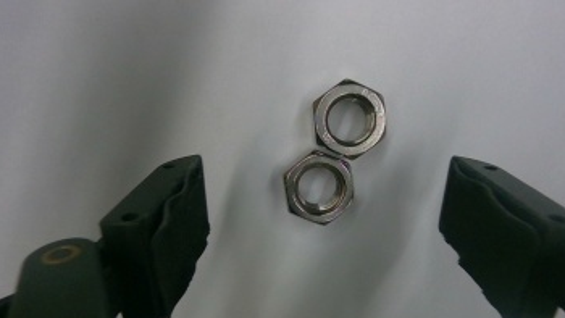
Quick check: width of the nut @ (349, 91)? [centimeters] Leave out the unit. 2.3
